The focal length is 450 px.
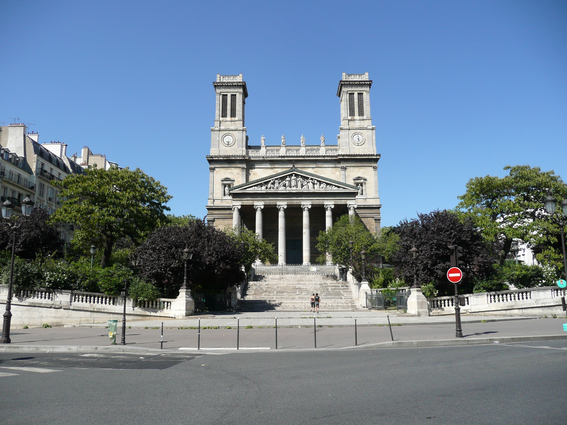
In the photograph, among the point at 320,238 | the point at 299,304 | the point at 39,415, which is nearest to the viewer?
the point at 39,415

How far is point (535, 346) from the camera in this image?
13.4 metres

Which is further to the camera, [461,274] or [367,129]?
[367,129]

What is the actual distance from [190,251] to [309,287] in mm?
16161

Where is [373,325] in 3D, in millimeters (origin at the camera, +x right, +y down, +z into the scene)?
(4281, 5376, 21297)

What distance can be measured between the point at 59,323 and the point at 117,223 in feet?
44.8

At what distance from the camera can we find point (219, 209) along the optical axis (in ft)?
214

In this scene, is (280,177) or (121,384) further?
(280,177)

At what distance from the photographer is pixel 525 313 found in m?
26.2

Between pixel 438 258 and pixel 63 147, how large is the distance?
181 ft

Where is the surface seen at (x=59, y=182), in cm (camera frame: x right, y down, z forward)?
(-2061, -274, 4125)

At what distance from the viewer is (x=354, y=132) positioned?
70000mm

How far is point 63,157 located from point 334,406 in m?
66.4

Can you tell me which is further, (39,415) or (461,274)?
(461,274)

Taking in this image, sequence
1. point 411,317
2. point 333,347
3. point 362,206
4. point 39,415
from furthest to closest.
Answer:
point 362,206, point 411,317, point 333,347, point 39,415

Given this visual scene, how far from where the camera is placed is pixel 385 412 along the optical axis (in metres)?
6.45

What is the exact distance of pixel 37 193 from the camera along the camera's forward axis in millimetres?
54031

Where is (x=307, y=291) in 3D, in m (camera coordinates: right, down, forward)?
(2.13, 6.88, 39.09)

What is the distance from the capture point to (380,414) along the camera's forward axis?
6402mm

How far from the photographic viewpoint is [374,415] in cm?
635

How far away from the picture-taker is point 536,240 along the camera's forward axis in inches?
1371

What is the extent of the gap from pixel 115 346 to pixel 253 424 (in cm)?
1030

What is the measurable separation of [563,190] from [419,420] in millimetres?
36583
